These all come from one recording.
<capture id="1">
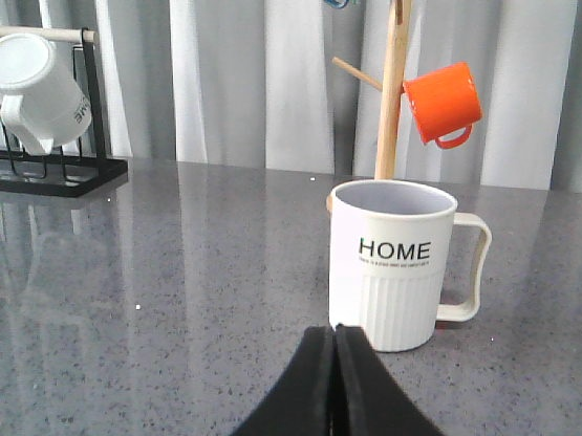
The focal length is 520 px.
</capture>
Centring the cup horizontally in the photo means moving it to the left.
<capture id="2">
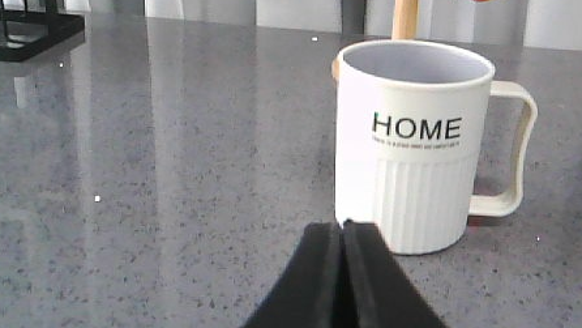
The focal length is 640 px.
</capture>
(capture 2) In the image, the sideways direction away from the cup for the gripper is left.
